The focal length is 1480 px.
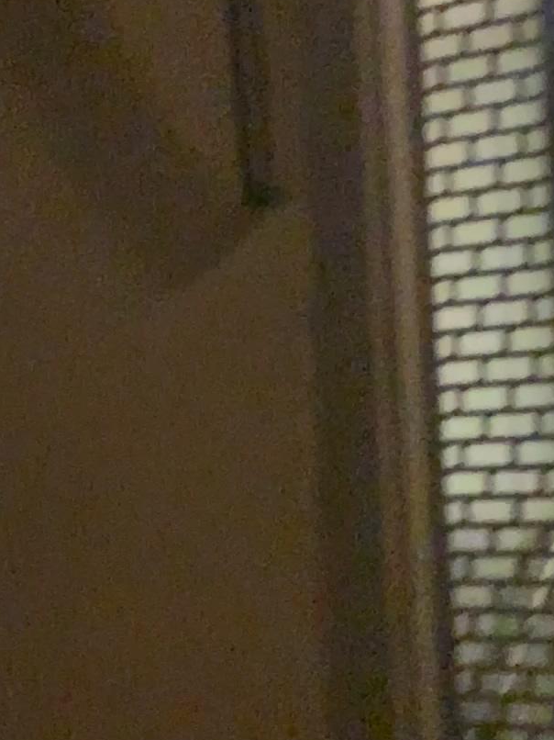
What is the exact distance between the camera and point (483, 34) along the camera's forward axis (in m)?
3.30

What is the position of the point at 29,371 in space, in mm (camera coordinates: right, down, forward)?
(-617, 3, 3682)

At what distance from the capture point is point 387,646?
3200mm

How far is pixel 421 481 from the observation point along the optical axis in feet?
10.6

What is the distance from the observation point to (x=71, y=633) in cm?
359

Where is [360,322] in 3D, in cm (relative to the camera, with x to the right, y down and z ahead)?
(18, -10, 328)

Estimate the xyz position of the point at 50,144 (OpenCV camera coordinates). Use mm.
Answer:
(-566, -564, 3676)

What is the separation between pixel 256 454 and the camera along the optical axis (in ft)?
11.0

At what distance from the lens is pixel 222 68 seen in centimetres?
343

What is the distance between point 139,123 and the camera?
3538mm

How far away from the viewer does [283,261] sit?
3.31 meters

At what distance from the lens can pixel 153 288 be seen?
11.5 ft
